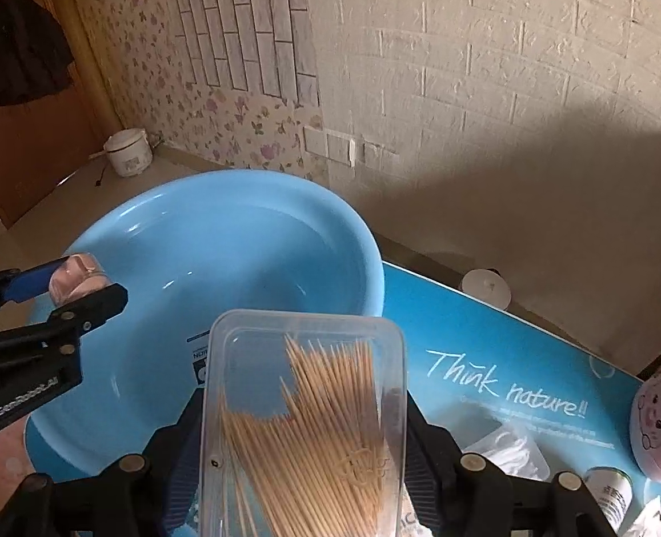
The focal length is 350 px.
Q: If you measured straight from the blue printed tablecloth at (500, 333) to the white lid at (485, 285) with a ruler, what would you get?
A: roughly 19.7 inches
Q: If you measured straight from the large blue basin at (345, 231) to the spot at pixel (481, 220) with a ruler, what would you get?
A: roughly 26.2 inches
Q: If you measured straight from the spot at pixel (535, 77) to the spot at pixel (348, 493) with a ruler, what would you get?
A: roughly 27.4 inches
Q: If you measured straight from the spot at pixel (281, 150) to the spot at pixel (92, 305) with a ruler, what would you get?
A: roughly 41.0 inches
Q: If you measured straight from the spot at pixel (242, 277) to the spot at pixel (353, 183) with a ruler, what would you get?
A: roughly 29.4 inches
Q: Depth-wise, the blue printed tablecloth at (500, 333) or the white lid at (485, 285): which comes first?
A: That's the blue printed tablecloth.
